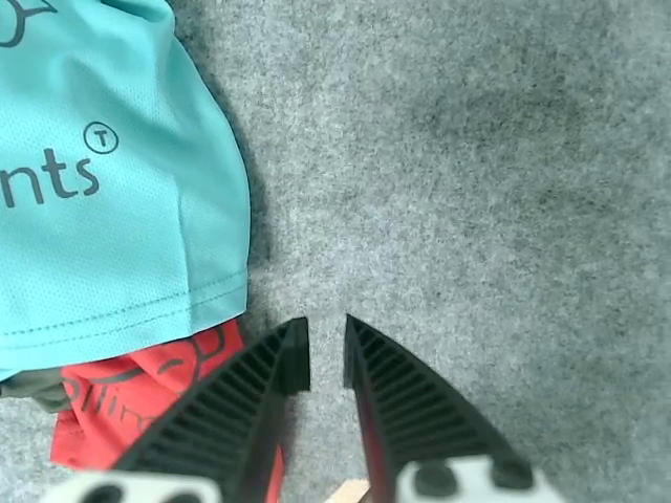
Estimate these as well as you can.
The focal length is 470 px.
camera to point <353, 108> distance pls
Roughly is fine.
Roughly 22 centimetres
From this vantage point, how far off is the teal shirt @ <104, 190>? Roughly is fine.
Roughly 17 centimetres
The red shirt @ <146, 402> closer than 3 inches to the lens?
Nope
